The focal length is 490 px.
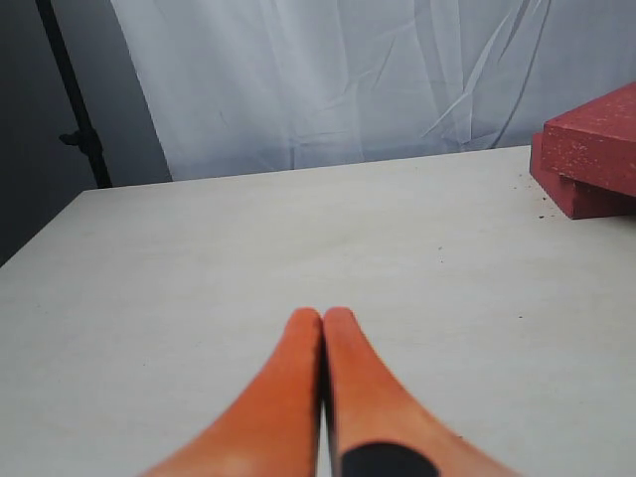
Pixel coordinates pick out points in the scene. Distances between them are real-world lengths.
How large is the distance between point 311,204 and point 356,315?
0.222m

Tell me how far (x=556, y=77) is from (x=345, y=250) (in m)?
0.385

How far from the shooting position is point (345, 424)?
70 millimetres

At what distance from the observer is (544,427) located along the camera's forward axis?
30.3cm

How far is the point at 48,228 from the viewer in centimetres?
65.8

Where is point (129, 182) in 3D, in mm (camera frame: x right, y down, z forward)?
(-318, -58, 839)

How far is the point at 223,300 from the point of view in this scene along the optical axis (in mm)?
463

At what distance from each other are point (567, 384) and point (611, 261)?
158 millimetres

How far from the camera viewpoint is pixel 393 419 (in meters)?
0.071

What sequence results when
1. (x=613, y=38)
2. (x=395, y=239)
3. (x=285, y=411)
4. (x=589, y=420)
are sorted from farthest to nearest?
(x=613, y=38) > (x=395, y=239) > (x=589, y=420) > (x=285, y=411)

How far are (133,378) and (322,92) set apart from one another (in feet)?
1.474

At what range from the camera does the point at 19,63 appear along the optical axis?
0.770 m

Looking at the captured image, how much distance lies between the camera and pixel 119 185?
84.9 cm

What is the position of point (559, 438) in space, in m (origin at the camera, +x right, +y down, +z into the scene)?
(0.146, 0.133, 0.296)

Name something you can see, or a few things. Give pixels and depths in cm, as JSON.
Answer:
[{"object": "dark stand", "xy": [86, 137], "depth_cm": 78.7}]

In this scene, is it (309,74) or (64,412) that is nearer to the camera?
(64,412)

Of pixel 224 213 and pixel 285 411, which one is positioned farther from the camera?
pixel 224 213

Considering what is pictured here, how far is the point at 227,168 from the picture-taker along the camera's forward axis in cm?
76.1
